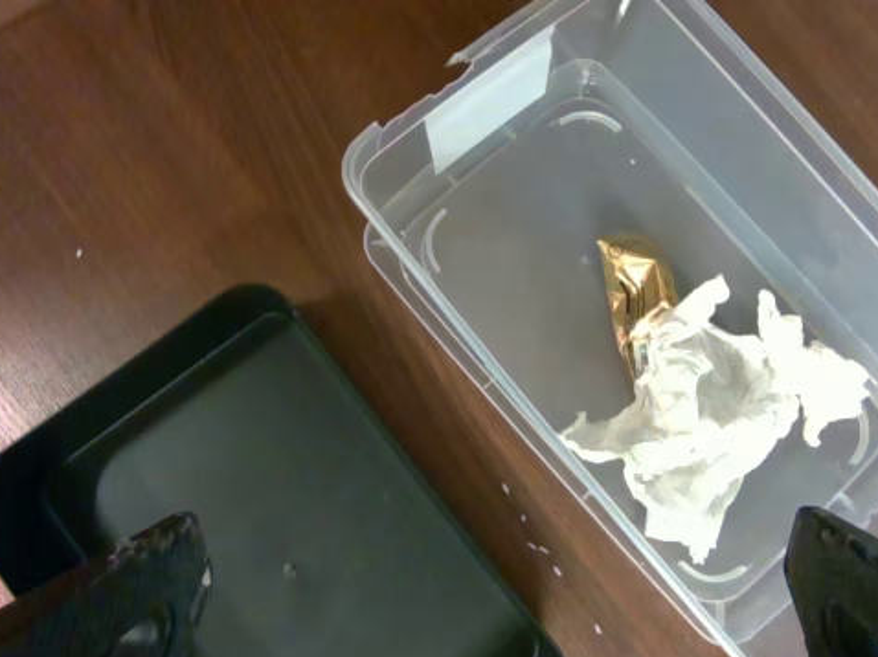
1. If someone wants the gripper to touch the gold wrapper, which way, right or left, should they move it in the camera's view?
Right
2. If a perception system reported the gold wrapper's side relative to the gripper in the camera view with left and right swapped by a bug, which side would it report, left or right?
Left
